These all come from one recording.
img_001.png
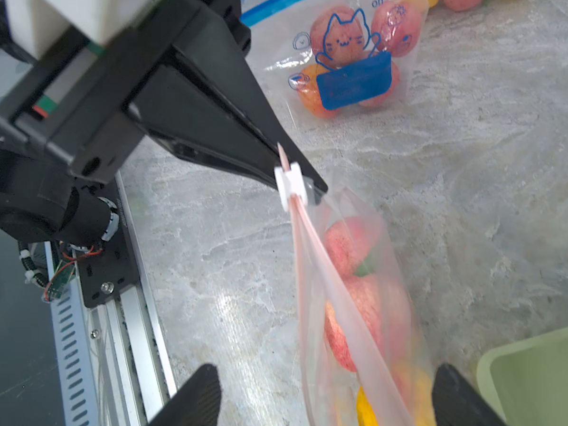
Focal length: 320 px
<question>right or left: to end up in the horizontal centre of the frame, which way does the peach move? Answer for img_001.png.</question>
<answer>left</answer>
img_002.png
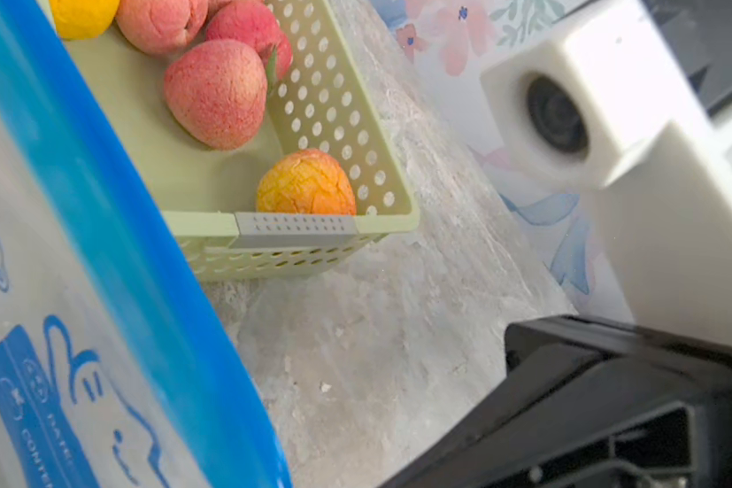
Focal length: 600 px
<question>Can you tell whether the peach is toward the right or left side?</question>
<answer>left</answer>
